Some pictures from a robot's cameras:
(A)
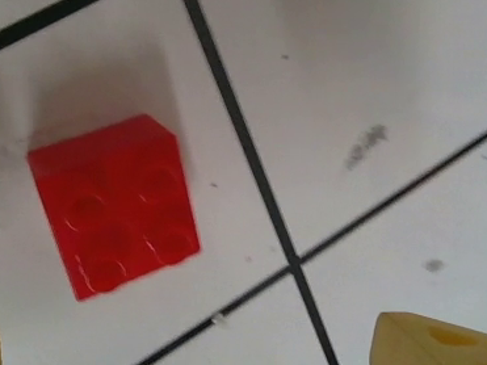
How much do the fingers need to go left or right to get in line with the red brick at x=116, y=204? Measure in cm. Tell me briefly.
1.5cm left or so.

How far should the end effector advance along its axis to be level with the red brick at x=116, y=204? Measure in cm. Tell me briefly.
2.6cm ahead.

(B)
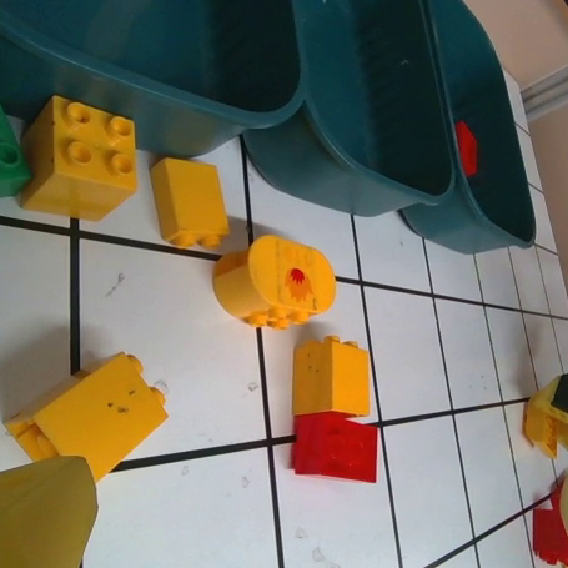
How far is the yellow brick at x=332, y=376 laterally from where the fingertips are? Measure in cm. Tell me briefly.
Something like 0.4cm right.

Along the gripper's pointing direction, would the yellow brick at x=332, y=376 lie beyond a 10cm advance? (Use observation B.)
yes

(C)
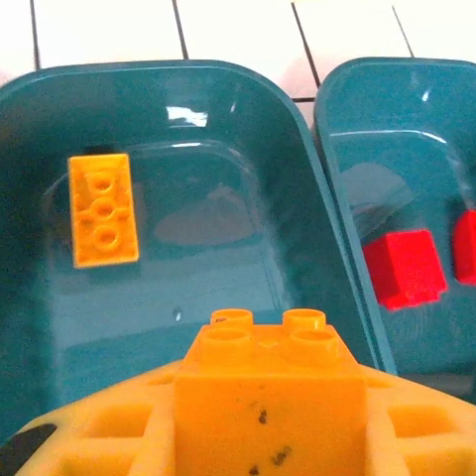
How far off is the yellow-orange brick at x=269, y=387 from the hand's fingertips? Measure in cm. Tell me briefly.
Estimated at 4.3cm.

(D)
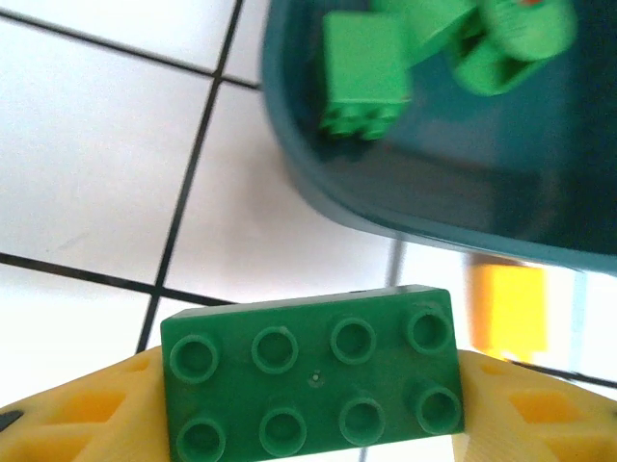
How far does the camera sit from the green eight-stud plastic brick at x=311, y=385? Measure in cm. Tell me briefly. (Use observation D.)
The depth is 7.5cm.

